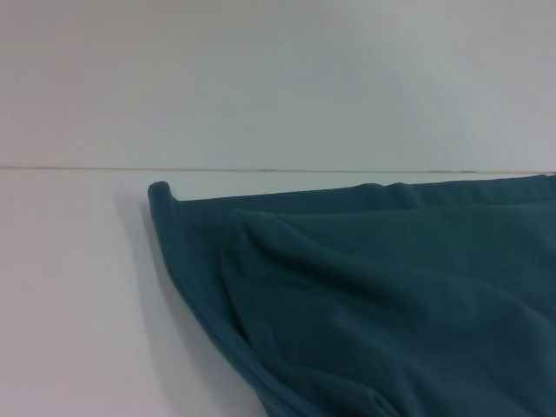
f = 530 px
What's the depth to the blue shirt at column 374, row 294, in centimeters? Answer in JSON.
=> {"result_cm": 29.9}
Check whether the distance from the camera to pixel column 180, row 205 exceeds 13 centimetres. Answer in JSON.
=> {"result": true}
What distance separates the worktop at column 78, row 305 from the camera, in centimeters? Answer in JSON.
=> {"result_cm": 25.2}
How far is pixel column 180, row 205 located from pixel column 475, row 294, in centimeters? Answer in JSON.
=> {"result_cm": 18.5}
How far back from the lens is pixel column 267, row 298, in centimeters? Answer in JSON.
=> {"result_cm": 28.0}
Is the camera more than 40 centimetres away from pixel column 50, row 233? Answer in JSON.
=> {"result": false}
